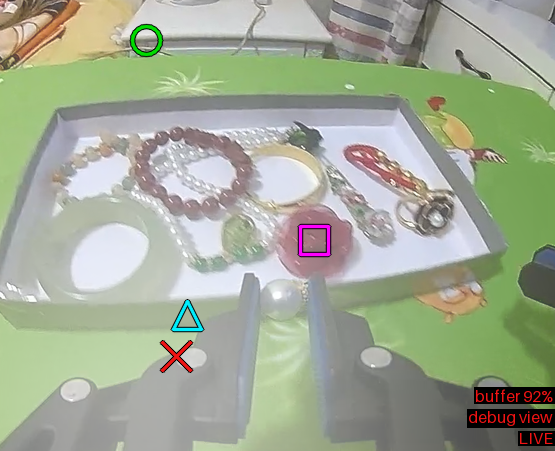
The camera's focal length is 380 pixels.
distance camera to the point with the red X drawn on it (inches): 3
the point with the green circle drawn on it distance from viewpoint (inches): 32
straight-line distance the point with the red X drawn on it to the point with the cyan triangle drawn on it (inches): 4
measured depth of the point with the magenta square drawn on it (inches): 8
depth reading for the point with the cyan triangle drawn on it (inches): 7
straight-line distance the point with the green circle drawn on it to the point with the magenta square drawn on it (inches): 32
